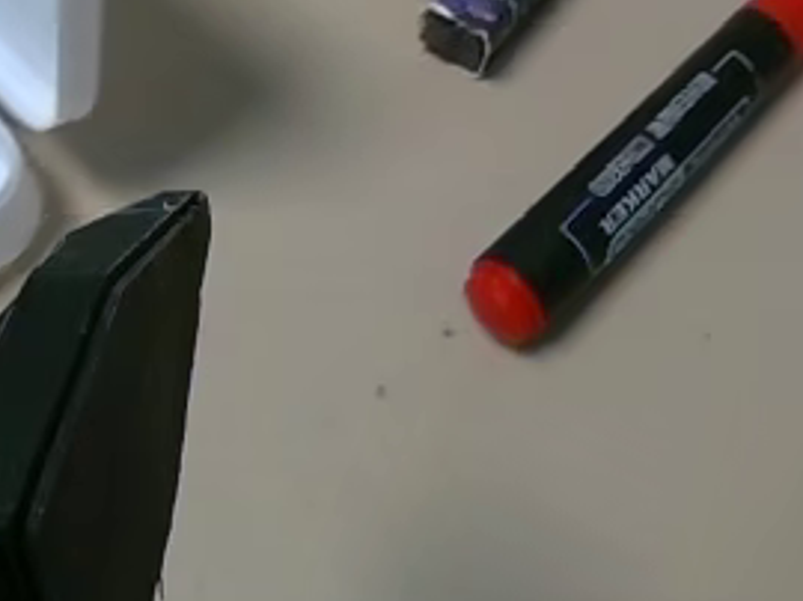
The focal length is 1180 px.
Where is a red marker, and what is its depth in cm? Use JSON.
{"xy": [542, 269], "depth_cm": 22.2}
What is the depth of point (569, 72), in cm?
27.4
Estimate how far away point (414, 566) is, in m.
0.205
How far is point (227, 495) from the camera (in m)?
0.211
